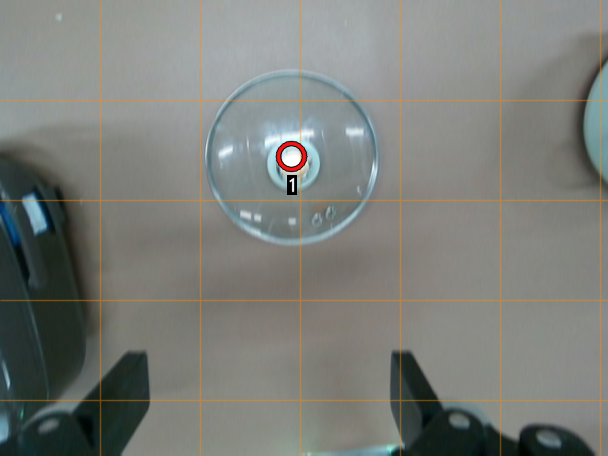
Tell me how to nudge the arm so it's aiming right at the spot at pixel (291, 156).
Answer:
Right 0.3 cm; up 9.3 cm
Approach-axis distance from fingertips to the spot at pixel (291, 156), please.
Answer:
40.5 cm
